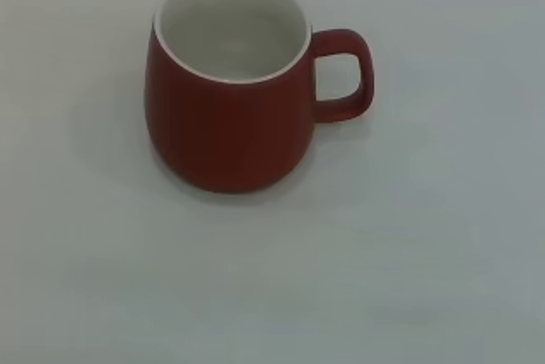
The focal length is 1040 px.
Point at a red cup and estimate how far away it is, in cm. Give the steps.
Position in the image: (234, 110)
Endpoints: (190, 180), (296, 3)
Apparent size = √((296 - 190)² + (180 - 3)²) = 206 px
Actual size ≈ 10.8 cm
Distance = focal length × actual size / apparent size = 1040 × 10.8 / 206 = 54.5 cm
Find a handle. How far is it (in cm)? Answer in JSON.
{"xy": [340, 41], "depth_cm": 56.9}
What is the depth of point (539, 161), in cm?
59.5
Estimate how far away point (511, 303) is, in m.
0.545
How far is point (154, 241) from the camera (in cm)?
55.1
